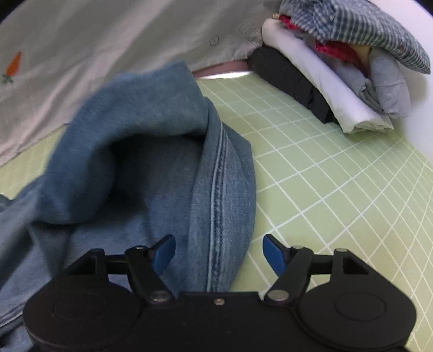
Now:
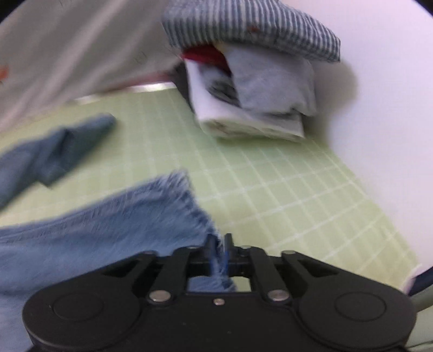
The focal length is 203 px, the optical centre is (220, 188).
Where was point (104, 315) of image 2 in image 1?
on the gripper
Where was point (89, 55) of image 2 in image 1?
[153, 32]
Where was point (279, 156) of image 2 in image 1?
[385, 150]
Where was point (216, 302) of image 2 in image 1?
on the gripper
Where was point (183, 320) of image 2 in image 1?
on the gripper
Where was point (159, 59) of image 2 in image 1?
[236, 45]
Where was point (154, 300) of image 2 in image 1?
on the gripper
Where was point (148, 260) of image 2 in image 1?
on the gripper
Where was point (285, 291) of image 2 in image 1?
on the gripper
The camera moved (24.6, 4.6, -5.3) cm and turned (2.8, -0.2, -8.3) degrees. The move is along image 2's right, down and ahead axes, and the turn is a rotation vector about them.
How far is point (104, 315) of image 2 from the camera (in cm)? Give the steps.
Match in image 1: it moves with the camera, so can't triangulate
Depth by eye ≈ 4.2 cm
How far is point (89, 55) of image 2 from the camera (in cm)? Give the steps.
Match in image 1: (153, 32)
Lens distortion: too large to triangulate
Depth by eye ≈ 34.1 cm
